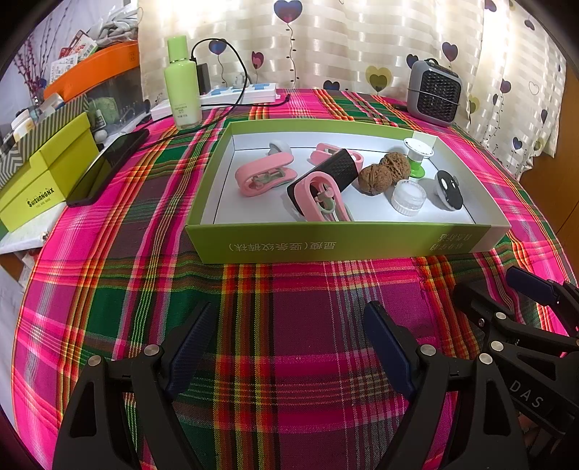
The straight-line distance between the spot at pixel (147,205) and the green box near (344,246) is 177 millimetres.
The depth of the spot at pixel (147,205) minus the depth of the spot at pixel (143,304) comes out to 58 millimetres.
The depth of the green box near (344,246) is 124 millimetres.
The depth of the spot at pixel (225,71) is 410 millimetres.
The estimated distance from the spot at pixel (385,422) to the spot at pixel (143,304) is 156 millimetres.
